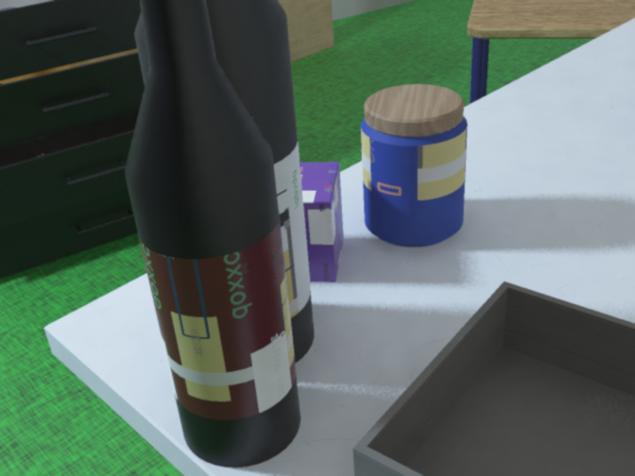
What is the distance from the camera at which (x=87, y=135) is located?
207.3cm

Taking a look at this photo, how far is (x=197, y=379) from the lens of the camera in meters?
0.411

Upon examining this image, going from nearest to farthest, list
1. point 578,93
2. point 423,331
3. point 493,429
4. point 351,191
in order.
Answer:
point 493,429
point 423,331
point 351,191
point 578,93

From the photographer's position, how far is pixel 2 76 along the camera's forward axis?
5.430 ft

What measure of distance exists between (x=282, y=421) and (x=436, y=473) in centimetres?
9.3

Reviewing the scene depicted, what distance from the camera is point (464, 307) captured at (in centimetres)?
56.4

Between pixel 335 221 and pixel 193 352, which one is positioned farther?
pixel 335 221

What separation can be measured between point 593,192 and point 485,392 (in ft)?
0.974

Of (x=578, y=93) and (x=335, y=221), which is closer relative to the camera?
(x=335, y=221)

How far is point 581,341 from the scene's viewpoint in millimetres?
478

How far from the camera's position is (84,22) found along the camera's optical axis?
5.575 feet

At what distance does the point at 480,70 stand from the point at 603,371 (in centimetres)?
159.8

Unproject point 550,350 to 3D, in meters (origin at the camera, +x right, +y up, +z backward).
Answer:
(0.153, -0.074, -0.497)

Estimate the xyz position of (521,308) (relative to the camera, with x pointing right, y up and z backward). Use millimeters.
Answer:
(133, -46, -495)

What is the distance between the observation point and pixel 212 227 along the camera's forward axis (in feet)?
1.174

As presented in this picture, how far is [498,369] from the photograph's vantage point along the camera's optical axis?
0.500 m

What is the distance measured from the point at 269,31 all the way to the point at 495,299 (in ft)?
0.724

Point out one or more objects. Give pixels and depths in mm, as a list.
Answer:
- jar (414, 164): 592 mm
